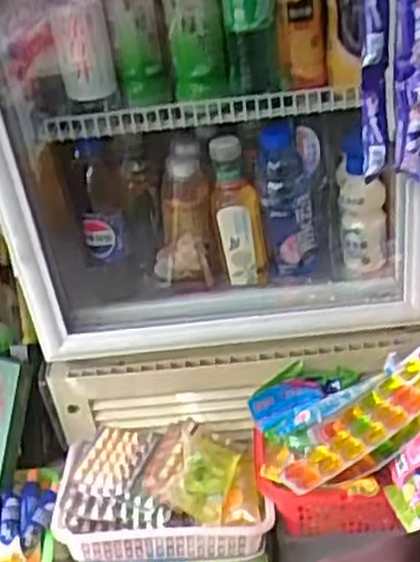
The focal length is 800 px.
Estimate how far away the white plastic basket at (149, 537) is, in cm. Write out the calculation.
Edge pixels: (60, 482), (261, 549)
Actual size ≈ 27.9 cm
Apparent size = sqrt((261 - 60)^2 + (549 - 482)^2) = 212 px
Depth = focal length * actual size / apparent size = 800 * 27.9 / 212 = 105.3 cm
